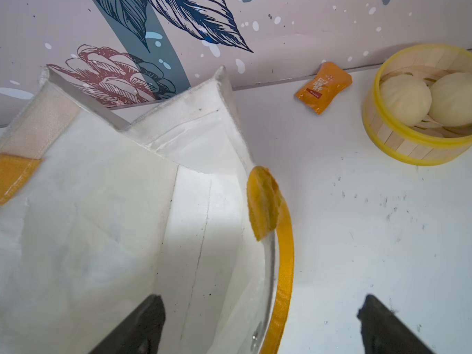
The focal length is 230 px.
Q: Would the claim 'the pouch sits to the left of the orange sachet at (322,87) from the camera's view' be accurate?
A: yes
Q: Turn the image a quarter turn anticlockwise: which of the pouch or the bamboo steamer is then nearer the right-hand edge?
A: the pouch
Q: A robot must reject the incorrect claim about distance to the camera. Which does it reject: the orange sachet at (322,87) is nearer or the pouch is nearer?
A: the orange sachet is nearer
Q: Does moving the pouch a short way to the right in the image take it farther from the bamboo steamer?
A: no
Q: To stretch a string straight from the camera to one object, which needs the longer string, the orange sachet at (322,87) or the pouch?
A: the orange sachet
